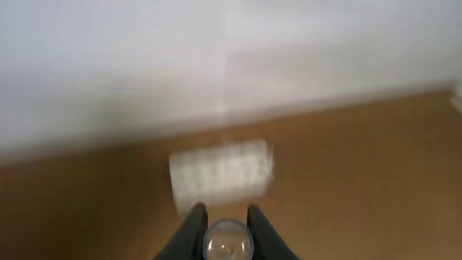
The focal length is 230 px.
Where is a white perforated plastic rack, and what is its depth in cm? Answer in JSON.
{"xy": [220, 174], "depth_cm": 41.1}
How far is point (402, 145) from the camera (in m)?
0.597
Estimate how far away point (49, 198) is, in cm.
44.5
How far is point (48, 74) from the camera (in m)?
0.354
